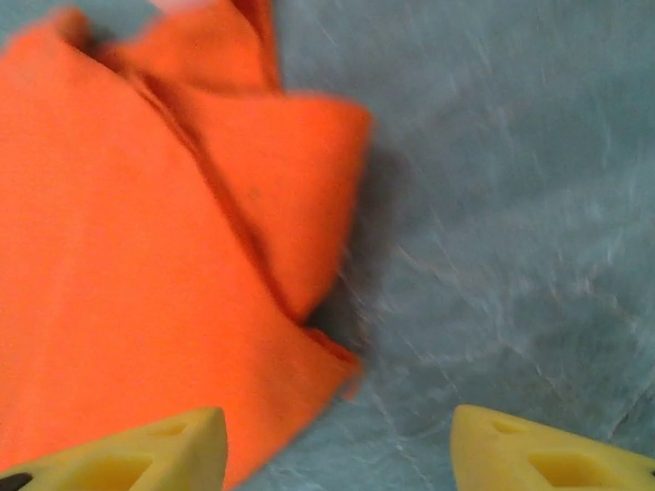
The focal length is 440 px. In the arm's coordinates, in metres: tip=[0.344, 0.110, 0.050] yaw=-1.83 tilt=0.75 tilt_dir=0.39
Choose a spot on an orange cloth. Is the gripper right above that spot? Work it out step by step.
Orange cloth: at (165, 197)
Where the gripper would land: (404, 397)
Error right in the image ≈ -0.084 m
Error up in the image ≈ 0.068 m
Image right, in the arm's axes = (cos(yaw), sin(yaw)) = (cos(-1.83), sin(-1.83)) = (-0.256, -0.967)
Image up, in the arm's axes = (-sin(yaw), cos(yaw)) = (0.967, -0.256)
Move = error right · image right + error up · image up = -0.084 · (-0.256, -0.967) + 0.068 · (0.967, -0.256) = (0.087, 0.064) m
New position = tip + move = (0.344, 0.110) + (0.087, 0.064) = (0.431, 0.174) m
Distance to move = √(0.087² + 0.064²) = 0.108 m
Lined up (within 0.02 m)? 0.108 ≥ 0.02, so no
